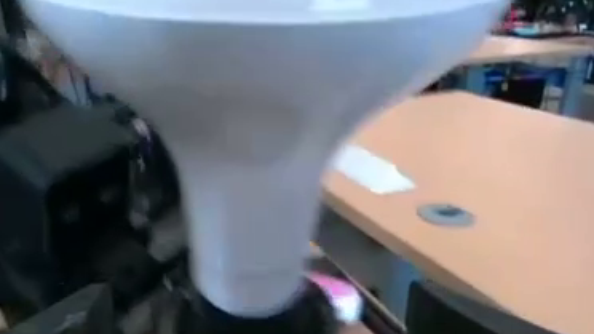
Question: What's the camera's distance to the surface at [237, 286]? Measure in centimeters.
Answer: 14.8 centimeters

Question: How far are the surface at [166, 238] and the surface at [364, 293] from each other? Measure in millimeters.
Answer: 498 millimeters

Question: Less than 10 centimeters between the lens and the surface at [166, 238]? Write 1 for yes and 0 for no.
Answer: 0

